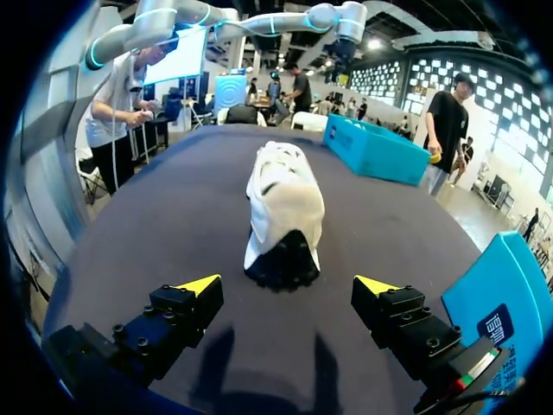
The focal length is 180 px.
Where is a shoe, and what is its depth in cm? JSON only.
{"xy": [281, 258], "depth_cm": 17.5}
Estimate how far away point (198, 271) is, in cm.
19.7
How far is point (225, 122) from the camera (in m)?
1.524
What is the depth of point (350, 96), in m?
5.317
